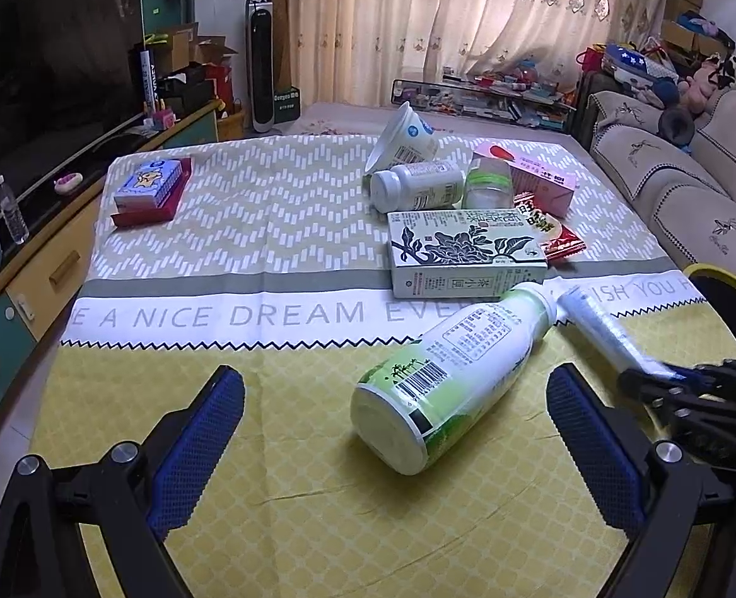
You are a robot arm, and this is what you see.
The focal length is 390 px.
Compare the depth of point (279, 114) and the table at (281, 556). Which is farther? Answer: point (279, 114)
What depth would a depth sensor at the camera report for point (411, 450), in m? Number only. Answer: 0.159
Could you estimate how far the flat carton at (460, 254) is from the camera, in m? Number only. Answer: 0.273
closer to camera: point (119, 434) or point (603, 435)? Answer: point (603, 435)
depth check: point (262, 439) beyond point (509, 2)? Answer: no
Give me the range from the camera to point (229, 484). [m] Number only. Answer: 0.179
